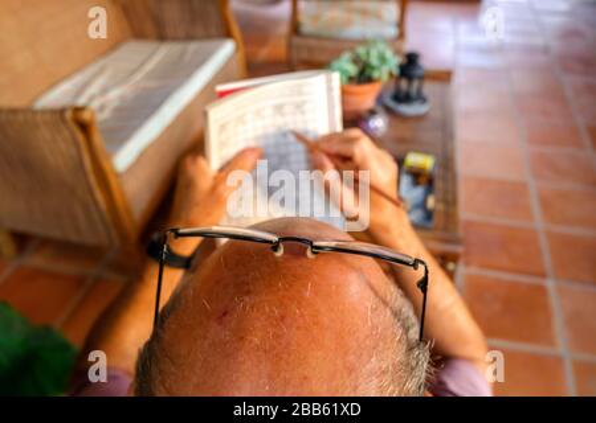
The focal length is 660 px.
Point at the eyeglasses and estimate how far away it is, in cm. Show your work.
Pixel: (278, 250)
Edge pixels: (162, 239), (427, 266)
Span in the image = sqrt((427 - 162)^2 + (266 - 239)^2) = 266 px
Physical span ≈ 13.9 cm
Distance from the camera = focal length * physical span / span in the image = 660 * 13.9 / 266 = 34.5 cm
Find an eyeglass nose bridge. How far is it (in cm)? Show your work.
Pixel: (294, 239)
Edge pixels: (272, 245), (311, 246)
Span in the image = sqrt((311 - 272)^2 + (246 - 245)^2) = 39 px
Physical span ≈ 2.0 cm
Distance from the camera = focal length * physical span / span in the image = 660 * 2.0 / 39 = 33.8 cm
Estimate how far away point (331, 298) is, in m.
0.321
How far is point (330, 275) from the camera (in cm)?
32.6
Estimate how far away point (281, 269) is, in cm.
32.3
